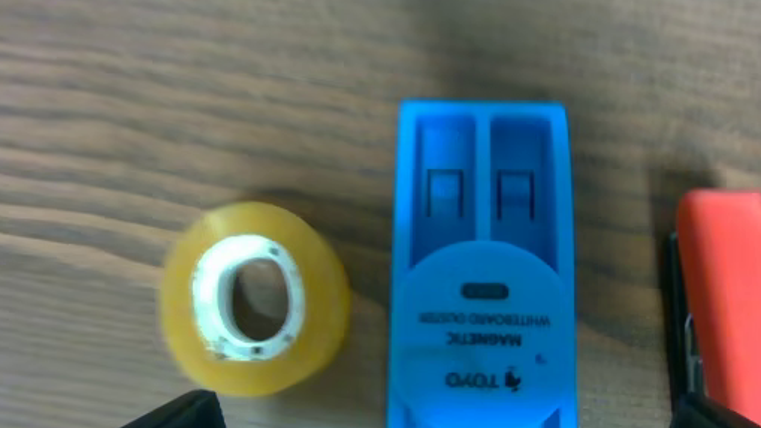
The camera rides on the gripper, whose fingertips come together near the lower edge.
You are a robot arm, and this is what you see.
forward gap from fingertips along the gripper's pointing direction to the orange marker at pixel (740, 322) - 34 millimeters
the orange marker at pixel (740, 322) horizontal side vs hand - right
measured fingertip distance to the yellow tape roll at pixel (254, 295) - 90 millimeters
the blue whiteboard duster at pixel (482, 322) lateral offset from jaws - right 11 millimeters
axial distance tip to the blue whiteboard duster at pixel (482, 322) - 38 millimeters
